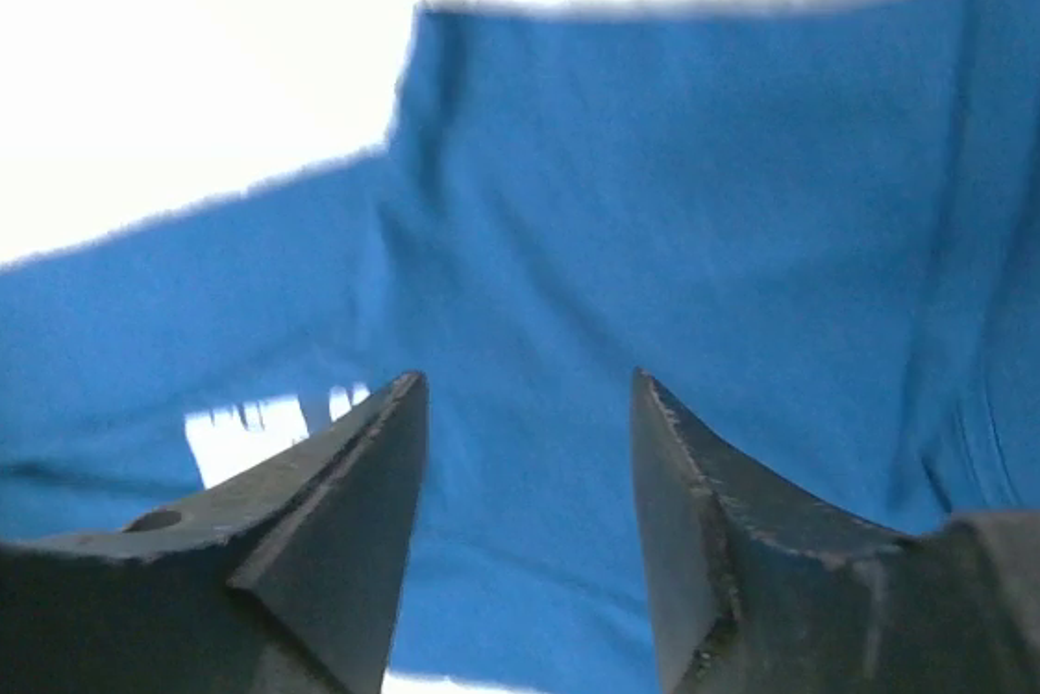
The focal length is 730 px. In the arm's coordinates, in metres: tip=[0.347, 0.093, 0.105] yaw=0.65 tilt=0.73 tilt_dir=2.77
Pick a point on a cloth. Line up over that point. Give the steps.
Cloth: at (683, 213)
Going straight down, the gripper lands at: (661, 290)
Offset right in the picture ≈ 0.007 m
Offset up in the picture ≈ 0.025 m
Picture right, in the arm's axes = (cos(yaw), sin(yaw)) = (cos(0.65), sin(0.65)) = (0.796, 0.605)
Picture up, in the arm's axes = (-sin(yaw), cos(yaw)) = (-0.605, 0.796)
Move = offset right × picture right + offset up × picture up = 0.007 × (0.796, 0.605) + 0.025 × (-0.605, 0.796) = (-0.010, 0.024) m
Target = tip + move = (0.347, 0.093) + (-0.010, 0.024) = (0.337, 0.117) m
Distance to move = √((-0.010)² + 0.024²) = 0.026 m
Already lined up (within 0.02 m)? 0.026 ≥ 0.02, so no
